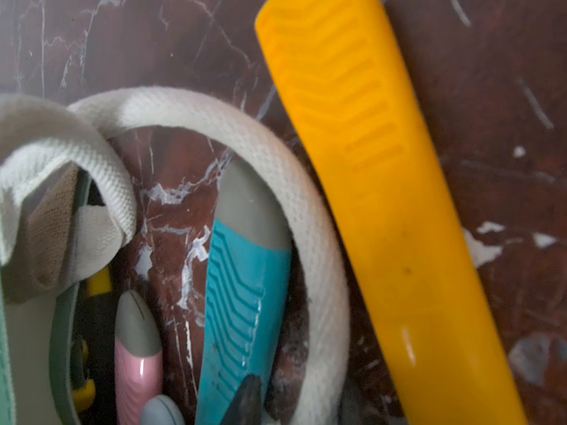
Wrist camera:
1. Determine the distance from pixel [463, 182] to pixel [243, 325]. Use centimetres. Just the number.
7.4
2. If I'm looking through this camera, how far away is pixel [243, 325] (centimetres)? Just the number.
10.4
3. Find the distance between pixel [364, 342] and the camera. Use centimetres. Just the number.
9.3
4. Please tell me whether pixel [108, 256] or pixel [463, 182] is farther from the camera.
pixel [108, 256]
5. Range to pixel [523, 15] (centimetres)? Just the number.
6.5
6. Which one is more in the foreground, pixel [155, 363] or pixel [335, 234]?
pixel [335, 234]
7. What's the 3D distance pixel [335, 234] to pixel [523, 15] (centimetres)? Just the number.
6.4
